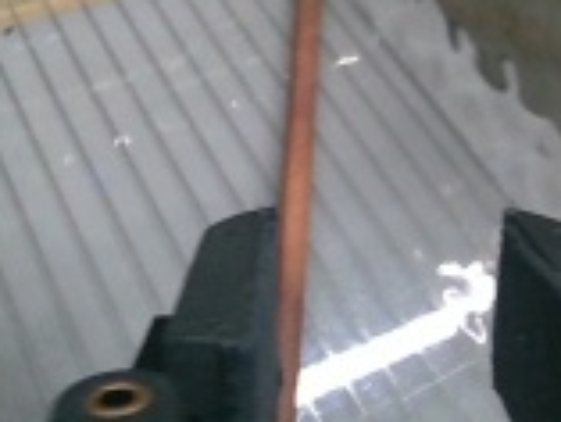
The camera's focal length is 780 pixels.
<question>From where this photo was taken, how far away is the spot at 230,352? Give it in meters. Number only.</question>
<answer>0.075</answer>
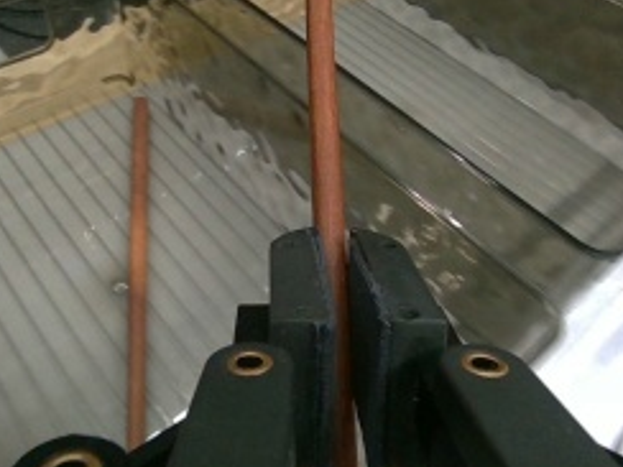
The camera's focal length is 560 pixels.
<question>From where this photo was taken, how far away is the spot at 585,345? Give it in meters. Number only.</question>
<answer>0.240</answer>
